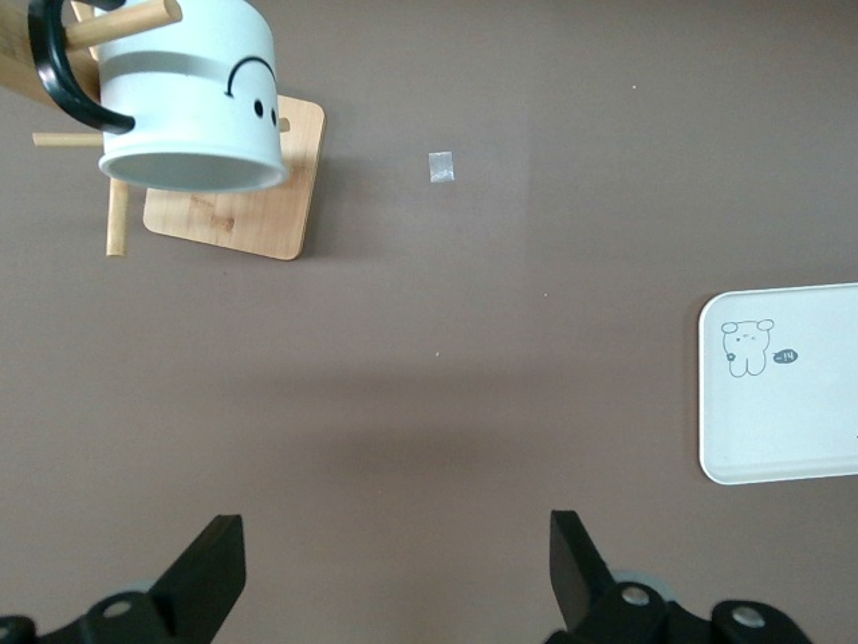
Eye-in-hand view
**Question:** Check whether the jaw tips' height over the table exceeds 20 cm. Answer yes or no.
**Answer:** yes

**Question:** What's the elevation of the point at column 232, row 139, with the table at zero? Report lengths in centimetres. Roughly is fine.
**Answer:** 28 cm

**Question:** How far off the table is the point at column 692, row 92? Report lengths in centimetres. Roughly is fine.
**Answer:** 0 cm

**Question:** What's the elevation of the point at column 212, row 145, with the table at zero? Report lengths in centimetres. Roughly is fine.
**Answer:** 28 cm

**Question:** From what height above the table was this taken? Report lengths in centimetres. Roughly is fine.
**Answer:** 56 cm

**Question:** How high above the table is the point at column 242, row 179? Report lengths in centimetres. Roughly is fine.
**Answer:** 20 cm

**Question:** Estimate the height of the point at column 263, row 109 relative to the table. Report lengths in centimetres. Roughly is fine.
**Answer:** 26 cm

